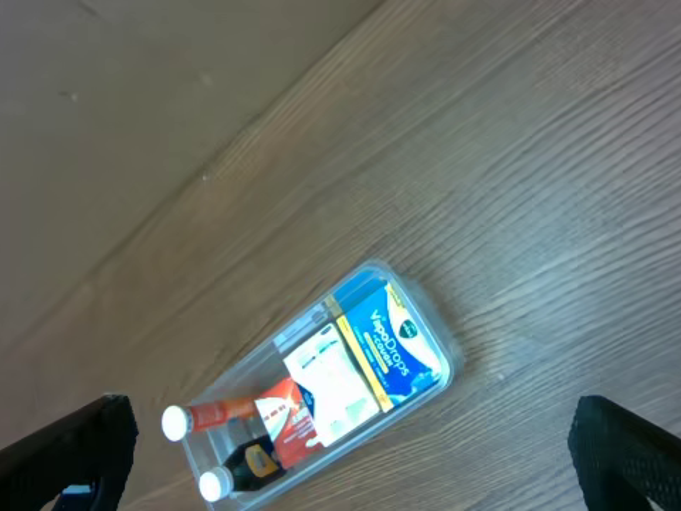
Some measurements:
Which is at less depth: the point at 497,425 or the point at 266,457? The point at 497,425
